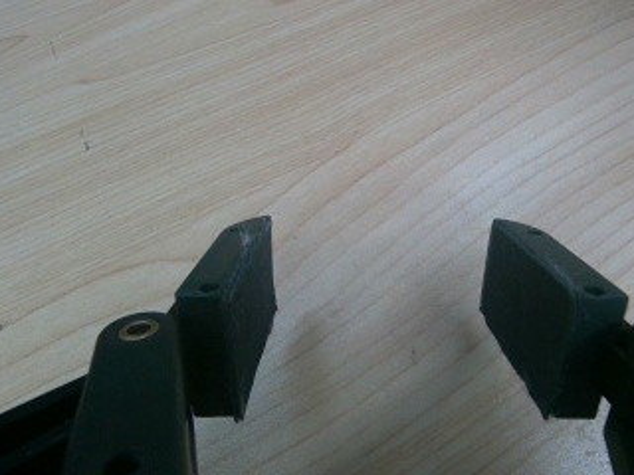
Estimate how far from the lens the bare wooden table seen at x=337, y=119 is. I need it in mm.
roughly 156 mm
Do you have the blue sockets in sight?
no
